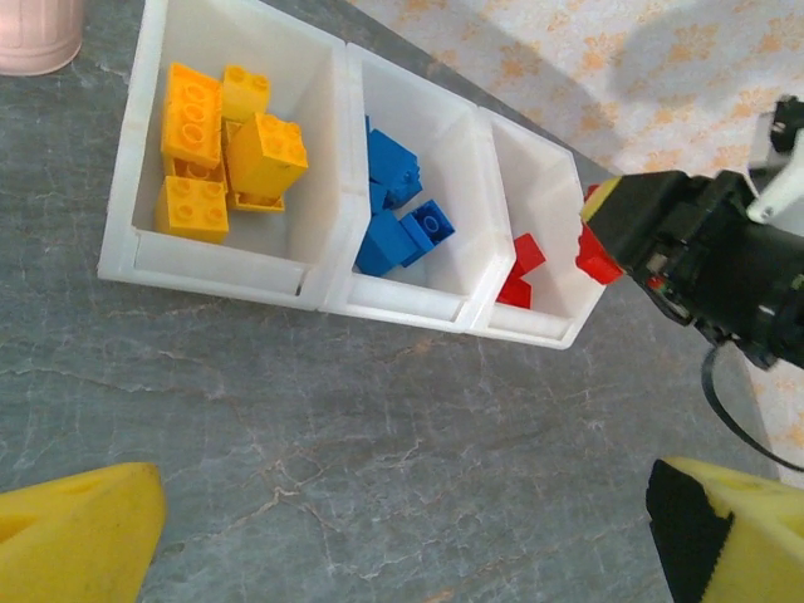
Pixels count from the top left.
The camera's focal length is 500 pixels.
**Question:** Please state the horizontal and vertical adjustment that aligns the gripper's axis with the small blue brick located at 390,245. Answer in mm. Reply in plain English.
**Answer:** Move the gripper 9 mm left and 45 mm down.

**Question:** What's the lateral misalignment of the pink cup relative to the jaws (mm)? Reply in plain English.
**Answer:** It's 199 mm left.

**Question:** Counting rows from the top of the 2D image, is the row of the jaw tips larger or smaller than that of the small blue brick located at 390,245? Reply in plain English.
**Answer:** The row number is larger for the jaw tips.

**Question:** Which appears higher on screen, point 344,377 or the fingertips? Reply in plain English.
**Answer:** Point 344,377 is higher in the photo.

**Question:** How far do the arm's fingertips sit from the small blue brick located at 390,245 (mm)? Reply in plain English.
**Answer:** Something like 270 mm.

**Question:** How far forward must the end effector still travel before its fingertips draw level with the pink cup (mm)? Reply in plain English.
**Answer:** Around 235 mm to go.

